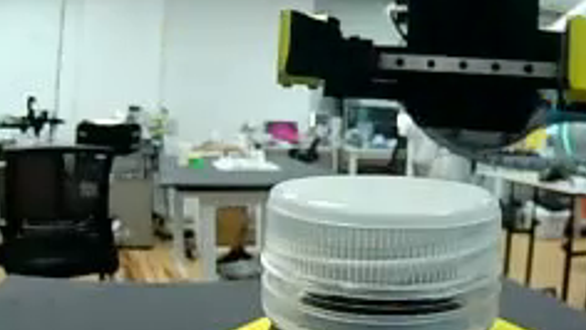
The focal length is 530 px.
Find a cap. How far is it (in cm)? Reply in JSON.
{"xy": [383, 266], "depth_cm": 8.2}
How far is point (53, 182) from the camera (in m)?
1.503
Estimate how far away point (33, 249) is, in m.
1.415
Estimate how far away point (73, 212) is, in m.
1.583
